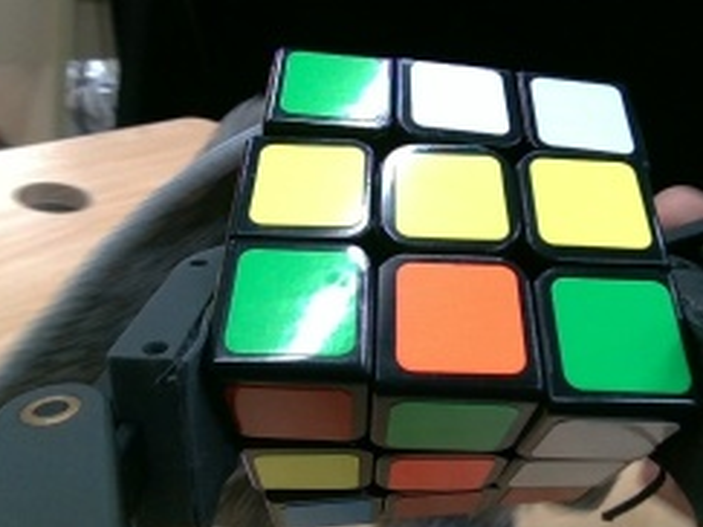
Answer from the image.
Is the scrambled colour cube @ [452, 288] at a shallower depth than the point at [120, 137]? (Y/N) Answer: Y
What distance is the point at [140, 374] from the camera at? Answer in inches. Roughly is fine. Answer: Seen from the camera, the point at [140, 374] lies at a depth of 3in.
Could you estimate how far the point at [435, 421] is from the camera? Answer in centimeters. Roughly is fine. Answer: The point at [435, 421] sits 7cm from the camera.
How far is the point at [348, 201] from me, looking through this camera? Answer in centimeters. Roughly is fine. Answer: In camera coordinates, the point at [348, 201] has a depth of 8cm.
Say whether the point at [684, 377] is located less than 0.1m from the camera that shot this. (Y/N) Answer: Y
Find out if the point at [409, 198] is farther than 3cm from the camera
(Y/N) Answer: Y
